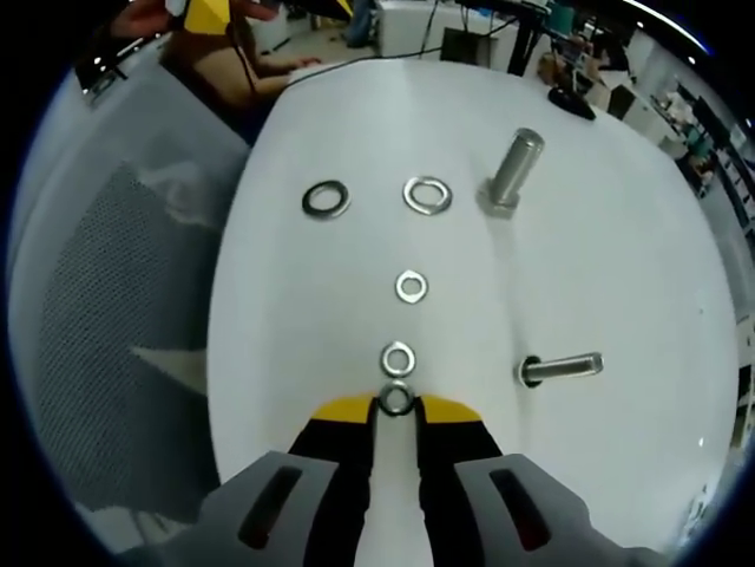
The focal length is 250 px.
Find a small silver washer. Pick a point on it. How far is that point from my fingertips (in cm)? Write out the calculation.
Where the fingertips would meet: pixel (393, 402), depth ≈ 12.5 cm
Small silver washer: pixel (396, 347), depth ≈ 13.3 cm
Ahead = object depth − fingertip depth = 13.3 − 12.5 = 0.8 cm
Right of the fingertips ≈ 0.2 cm
Down from the fingertips ≈ -3.0 cm
Distance = √(ahead² + right² + down²) = √(0.8² + 0.2² + (-3.0)²) = 3.1 cm
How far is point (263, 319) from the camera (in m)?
0.139
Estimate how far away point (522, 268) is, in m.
0.150
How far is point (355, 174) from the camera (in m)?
0.179
